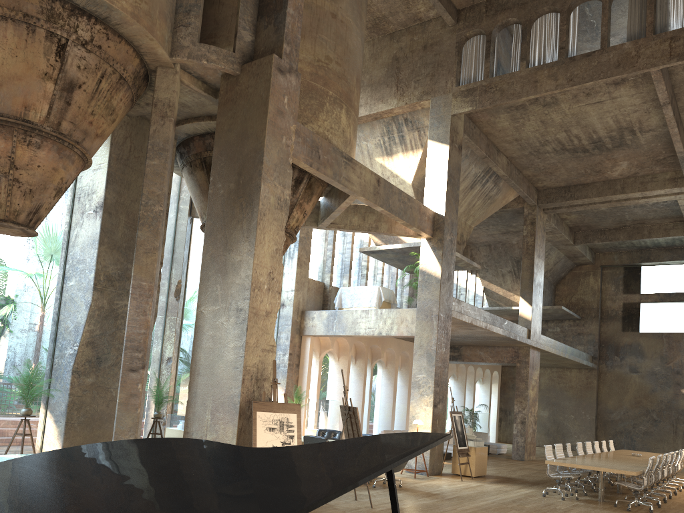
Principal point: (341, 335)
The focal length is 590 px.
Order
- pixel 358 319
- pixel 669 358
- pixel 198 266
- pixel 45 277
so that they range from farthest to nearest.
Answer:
pixel 198 266 → pixel 45 277 → pixel 669 358 → pixel 358 319

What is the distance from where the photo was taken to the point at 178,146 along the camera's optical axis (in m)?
11.6

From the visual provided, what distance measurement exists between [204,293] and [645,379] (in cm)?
2375

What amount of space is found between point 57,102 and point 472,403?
21676mm

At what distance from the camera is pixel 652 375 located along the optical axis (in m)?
26.2

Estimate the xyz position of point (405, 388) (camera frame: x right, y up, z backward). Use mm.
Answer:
(2340, -1928, -21538)

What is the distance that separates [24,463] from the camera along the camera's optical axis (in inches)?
67.5

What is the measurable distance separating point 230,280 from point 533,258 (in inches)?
576

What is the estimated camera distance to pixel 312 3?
10897 millimetres

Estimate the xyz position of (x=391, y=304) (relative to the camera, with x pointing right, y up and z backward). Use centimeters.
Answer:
(143, 89, -1690)

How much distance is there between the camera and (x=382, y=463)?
141 centimetres

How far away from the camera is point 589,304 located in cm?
2781

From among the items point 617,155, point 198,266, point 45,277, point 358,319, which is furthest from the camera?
point 198,266

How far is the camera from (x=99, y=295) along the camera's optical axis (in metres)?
10.1

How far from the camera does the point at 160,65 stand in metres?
8.71

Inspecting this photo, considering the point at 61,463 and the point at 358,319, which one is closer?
the point at 61,463

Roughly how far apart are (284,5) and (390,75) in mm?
7689

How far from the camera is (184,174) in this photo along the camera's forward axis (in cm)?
1183

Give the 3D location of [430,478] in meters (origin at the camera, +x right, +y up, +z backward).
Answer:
(1.99, -3.21, -13.20)

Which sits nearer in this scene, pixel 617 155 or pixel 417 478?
pixel 417 478

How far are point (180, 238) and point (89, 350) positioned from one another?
15.1 feet

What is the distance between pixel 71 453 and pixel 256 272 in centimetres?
651
